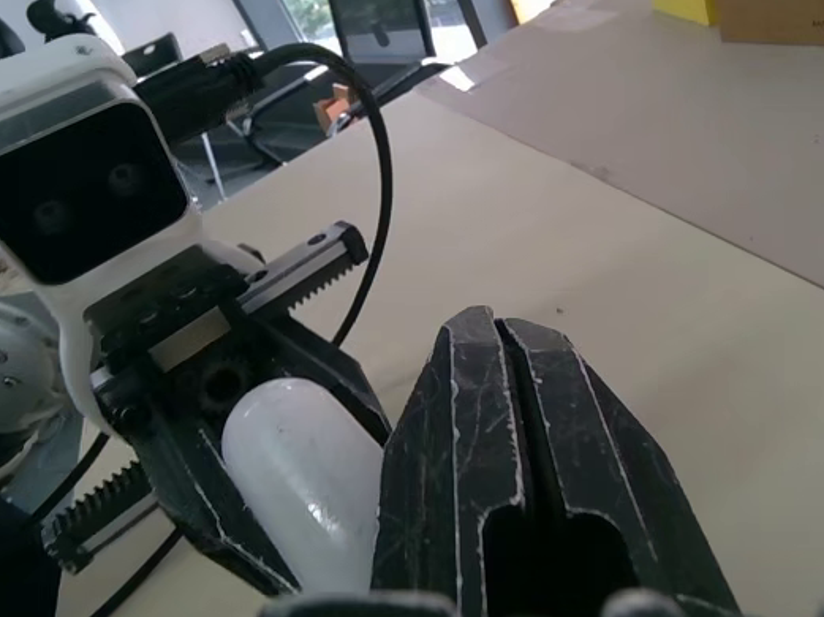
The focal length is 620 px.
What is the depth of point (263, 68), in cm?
16.1
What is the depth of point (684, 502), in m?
0.06
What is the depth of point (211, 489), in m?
0.12
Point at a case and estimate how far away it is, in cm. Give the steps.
Position in the image: (306, 480)
Opposite edges: (259, 523), (379, 445)
Apparent span = √((379 − 259)² + (523 − 445)²) = 143 px
Physical span ≈ 2.1 cm
Distance = focal length × physical span ÷ apparent span = 620 × 2.1 ÷ 143 = 9.1 cm
